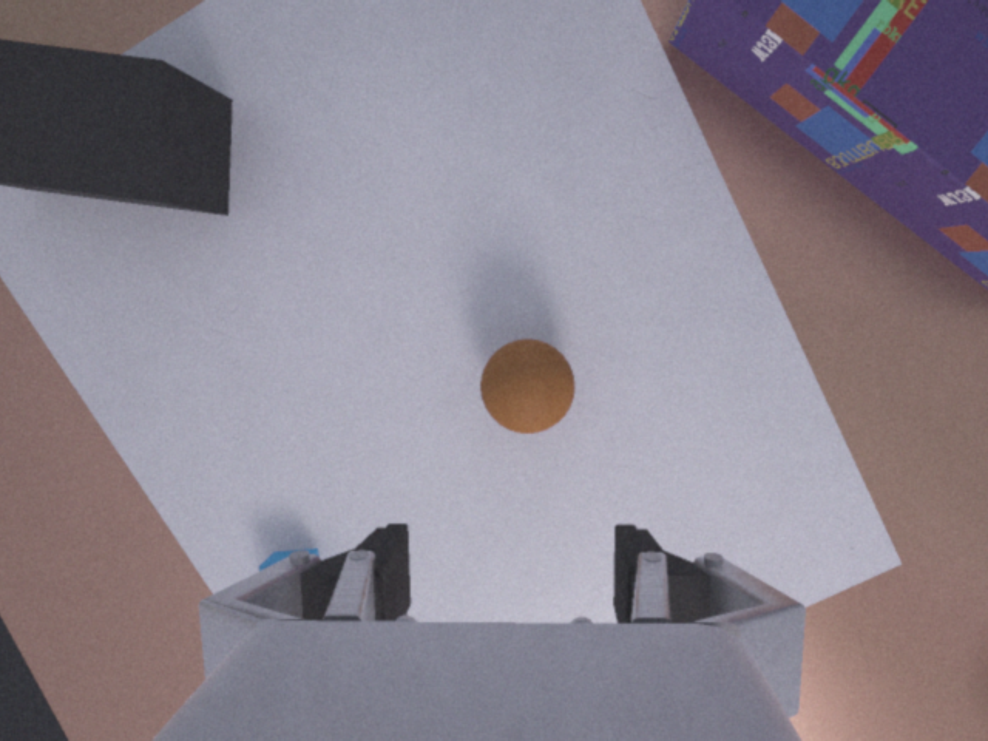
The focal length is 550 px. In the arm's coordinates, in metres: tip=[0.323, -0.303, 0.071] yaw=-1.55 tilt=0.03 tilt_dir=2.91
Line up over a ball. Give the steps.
Ball: pixel (527, 386)
Where the gripper would land: (525, 459)
Offset right in the picture ≈ 0.003 m
Offset up in the picture ≈ 0.042 m
Picture right, in the arm's axes = (cos(yaw), sin(yaw)) = (cos(-1.55), sin(-1.55)) = (0.021, -1.000)
Picture up, in the arm's axes = (-sin(yaw), cos(yaw)) = (1.000, 0.021)
Move = offset right · picture right + offset up · picture up = 0.003 · (0.021, -1.000) + 0.042 · (1.000, 0.021) = (0.042, -0.002) m
Goal = tip + move = (0.323, -0.303) + (0.042, -0.002) = (0.365, -0.305) m
Length of the move = √(0.042² + (-0.002)²) = 0.042 m
Lined up already (within 0.02 m)? 0.042 ≥ 0.02, so no
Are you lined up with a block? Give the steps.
Block: pixel (68, 122)
Where the gripper would land: (525, 459)
Offset right in the picture ≈ -0.160 m
Offset up in the picture ≈ 0.138 m
Picture right, in the arm's axes = (cos(yaw), sin(yaw)) = (cos(-1.55), sin(-1.55)) = (0.021, -1.000)
Picture up, in the arm's axes = (-sin(yaw), cos(yaw)) = (1.000, 0.021)
Move = offset right · picture right + offset up · picture up = -0.160 · (0.021, -1.000) + 0.138 · (1.000, 0.021) = (0.135, 0.163) m
Goal = tip + move = (0.323, -0.303) + (0.135, 0.163) = (0.458, -0.140) m
Length of the move = √(0.135² + 0.163²) = 0.212 m
Lined up (within 0.02 m)? 0.212 ≥ 0.02, so no
